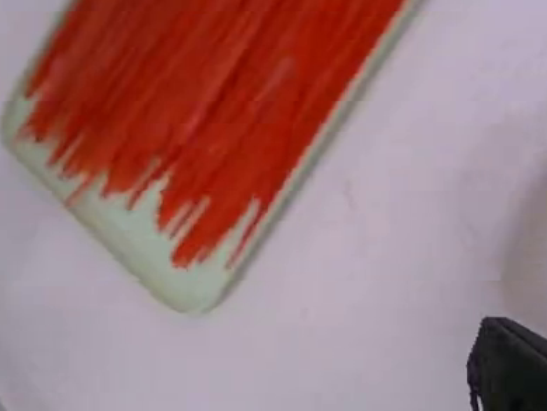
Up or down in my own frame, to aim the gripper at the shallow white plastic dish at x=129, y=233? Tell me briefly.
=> It's down in the gripper's frame.
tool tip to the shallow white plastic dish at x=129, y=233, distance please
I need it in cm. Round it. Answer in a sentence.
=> The shallow white plastic dish lies roughly 31 cm from the fingertips.
